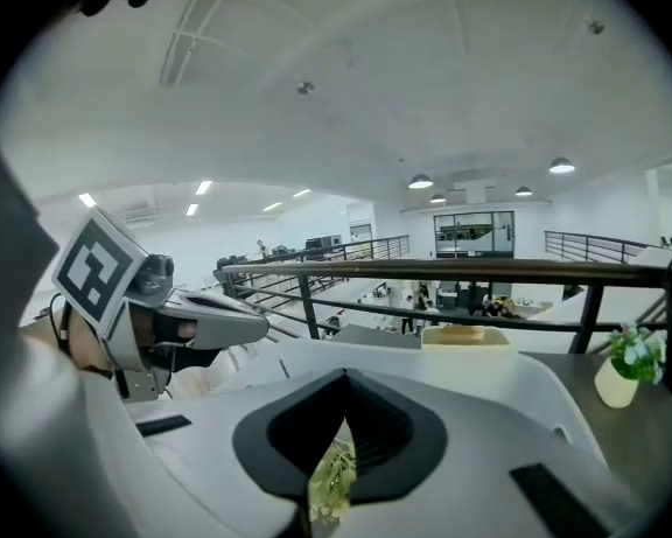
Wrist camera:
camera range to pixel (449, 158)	369.1cm
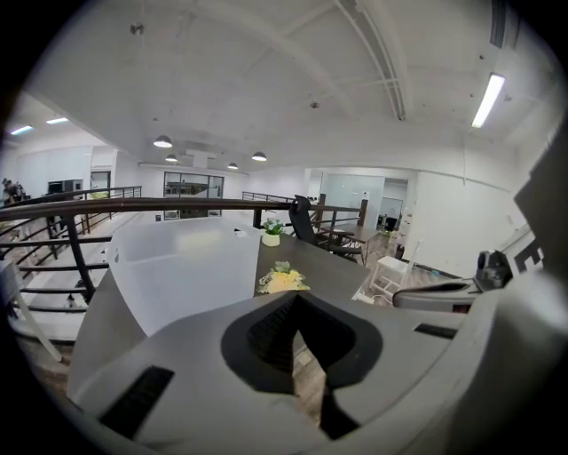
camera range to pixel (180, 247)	36.3cm
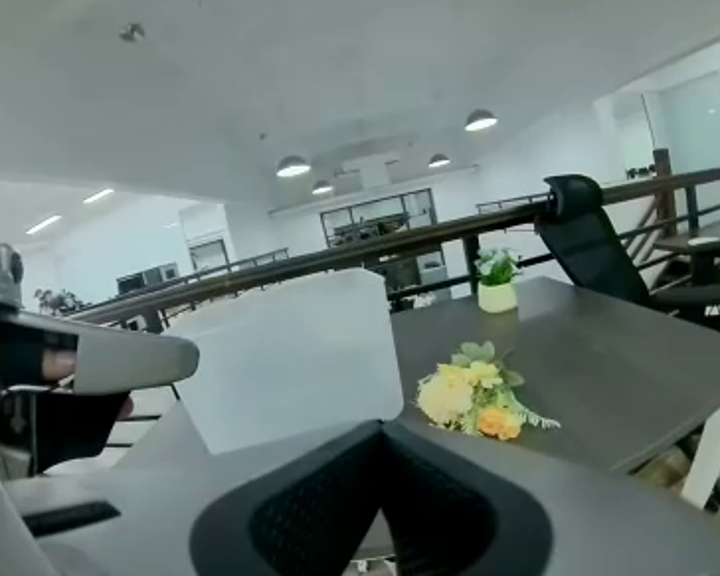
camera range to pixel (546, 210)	89.9cm
